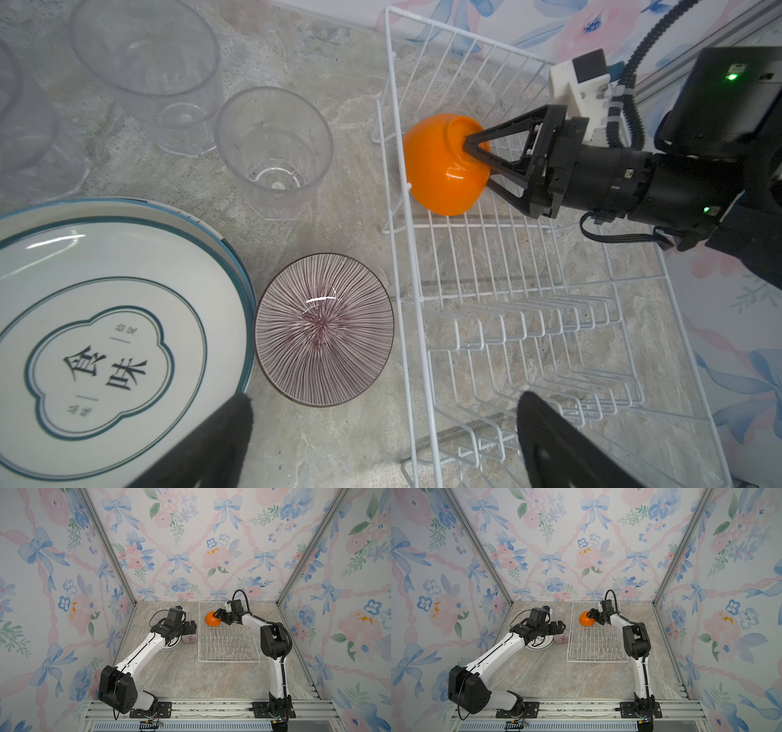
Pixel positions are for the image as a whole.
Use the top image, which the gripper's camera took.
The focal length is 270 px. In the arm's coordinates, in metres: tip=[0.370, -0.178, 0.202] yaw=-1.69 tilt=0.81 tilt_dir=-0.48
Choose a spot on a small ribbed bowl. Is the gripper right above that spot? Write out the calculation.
Small ribbed bowl: at (324, 330)
Going straight down, the gripper lands at: (315, 364)
Error right in the image ≈ 0.007 m
Error up in the image ≈ 0.028 m
Image right, in the arm's axes = (cos(yaw), sin(yaw)) = (cos(-1.69), sin(-1.69)) = (-0.119, -0.993)
Image up, in the arm's axes = (-sin(yaw), cos(yaw)) = (0.993, -0.119)
Move = error right × image right + error up × image up = 0.007 × (-0.119, -0.993) + 0.028 × (0.993, -0.119) = (0.027, -0.010) m
Target = tip + move = (0.370, -0.178) + (0.027, -0.010) = (0.397, -0.188) m
Distance to move = √(0.027² + (-0.010)²) = 0.029 m
Lined up (within 0.02 m)? 0.029 ≥ 0.02, so no
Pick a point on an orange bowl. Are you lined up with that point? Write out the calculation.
Orange bowl: at (440, 170)
Going straight down, the gripper lands at: (315, 364)
Error right in the image ≈ 0.108 m
Error up in the image ≈ 0.177 m
Image right, in the arm's axes = (cos(yaw), sin(yaw)) = (cos(-1.69), sin(-1.69)) = (-0.119, -0.993)
Image up, in the arm's axes = (-sin(yaw), cos(yaw)) = (0.993, -0.119)
Move = error right × image right + error up × image up = 0.108 × (-0.119, -0.993) + 0.177 × (0.993, -0.119) = (0.163, -0.128) m
Target = tip + move = (0.370, -0.178) + (0.163, -0.128) = (0.533, -0.306) m
Distance to move = √(0.163² + (-0.128)²) = 0.207 m
Lined up (within 0.02 m)? 0.207 ≥ 0.02, so no
